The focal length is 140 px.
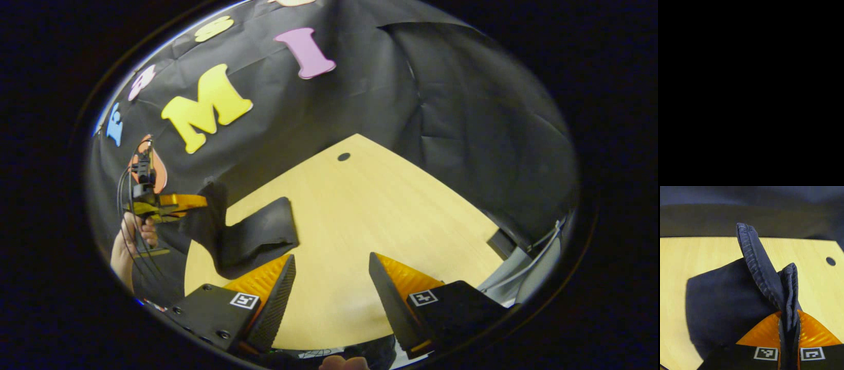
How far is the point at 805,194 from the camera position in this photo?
0.28 meters

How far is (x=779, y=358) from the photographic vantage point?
69 mm

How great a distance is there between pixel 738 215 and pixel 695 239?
21.4 centimetres

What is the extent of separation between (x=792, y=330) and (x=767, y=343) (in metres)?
0.04

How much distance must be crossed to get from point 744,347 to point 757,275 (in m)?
0.09

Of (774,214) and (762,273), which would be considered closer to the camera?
(762,273)

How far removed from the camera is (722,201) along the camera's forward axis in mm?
295

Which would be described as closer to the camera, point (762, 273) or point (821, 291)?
point (762, 273)

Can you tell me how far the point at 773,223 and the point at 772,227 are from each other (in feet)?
0.08

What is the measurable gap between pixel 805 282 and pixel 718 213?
0.37 meters

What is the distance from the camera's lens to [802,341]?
8.7cm

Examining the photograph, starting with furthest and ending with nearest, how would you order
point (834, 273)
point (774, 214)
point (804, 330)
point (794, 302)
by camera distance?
point (834, 273) > point (774, 214) > point (794, 302) > point (804, 330)

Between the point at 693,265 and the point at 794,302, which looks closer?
the point at 794,302

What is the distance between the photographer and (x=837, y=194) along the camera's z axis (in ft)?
0.87

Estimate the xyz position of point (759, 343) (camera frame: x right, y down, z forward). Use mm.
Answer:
(1, 57, 91)

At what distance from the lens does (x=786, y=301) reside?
139 mm

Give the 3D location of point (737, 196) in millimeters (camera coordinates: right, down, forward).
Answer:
(-55, -229, 285)

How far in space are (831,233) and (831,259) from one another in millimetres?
134

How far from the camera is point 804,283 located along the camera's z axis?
1.364ft

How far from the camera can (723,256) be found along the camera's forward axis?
463 mm

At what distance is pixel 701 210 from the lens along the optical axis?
31.4 centimetres

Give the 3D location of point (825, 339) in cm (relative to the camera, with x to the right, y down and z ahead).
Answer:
(5.0, 5.7, 8.2)

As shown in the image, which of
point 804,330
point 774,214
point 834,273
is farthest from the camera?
point 834,273
